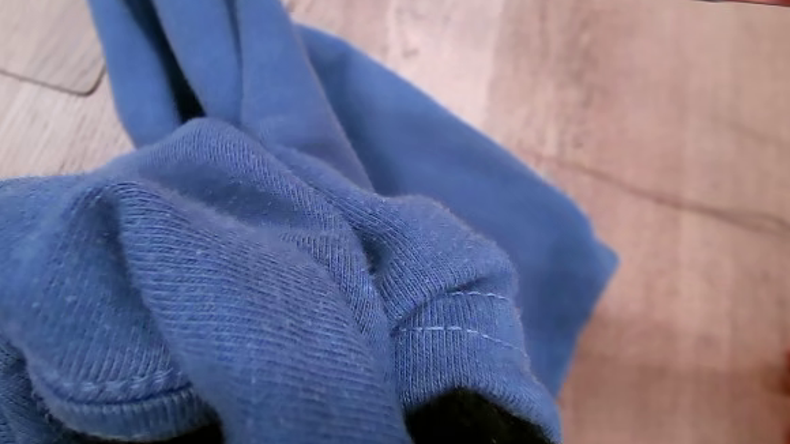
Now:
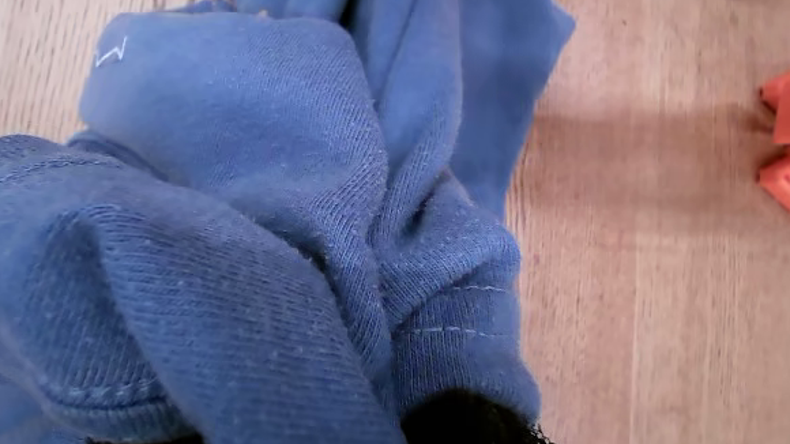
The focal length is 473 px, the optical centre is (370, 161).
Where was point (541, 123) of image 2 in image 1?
[579, 373]
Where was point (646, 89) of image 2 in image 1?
[683, 344]
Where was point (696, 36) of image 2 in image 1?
[728, 292]
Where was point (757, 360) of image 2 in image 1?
out of view
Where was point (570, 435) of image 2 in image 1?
out of view
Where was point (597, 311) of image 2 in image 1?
out of view
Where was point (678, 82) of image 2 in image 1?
[714, 339]
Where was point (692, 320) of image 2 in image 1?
out of view
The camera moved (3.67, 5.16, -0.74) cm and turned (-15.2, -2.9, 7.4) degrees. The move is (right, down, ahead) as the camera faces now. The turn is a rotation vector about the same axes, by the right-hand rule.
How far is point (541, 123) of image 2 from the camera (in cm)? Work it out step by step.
Same point in image 1: (579, 373)
Lens distortion: small
With the camera's turn undone = (579, 373) rotated by (15.2, 2.9, -7.4) degrees = (609, 211)
Disparity in y = 211 − 123 = 88 px
Pixels from centre = 211 − 161 = 50 px
Depth = (focal length × move down − pixels from centre × move ahead) ÷ disparity = (473 × 5.16 − 50 × (-0.74)) ÷ 88 = (2440.68 − (-37)) ÷ 88 = 2477.68 ÷ 88 = 28.2 cm
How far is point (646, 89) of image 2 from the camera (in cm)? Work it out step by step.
Same point in image 1: (683, 344)
Lens distortion: small
With the camera's turn undone = (683, 344) rotated by (15.2, 2.9, -7.4) degrees = (713, 173)
Disparity in y = 173 − 89 = 84 px
Pixels from centre = 173 − 161 = 12 px
Depth = (focal length × move down − pixels from centre × move ahead) ÷ disparity = (473 × 5.16 − 12 × (-0.74)) ÷ 84 = (2440.68 − (-8.88)) ÷ 84 = 2449.56 ÷ 84 = 29.2 cm
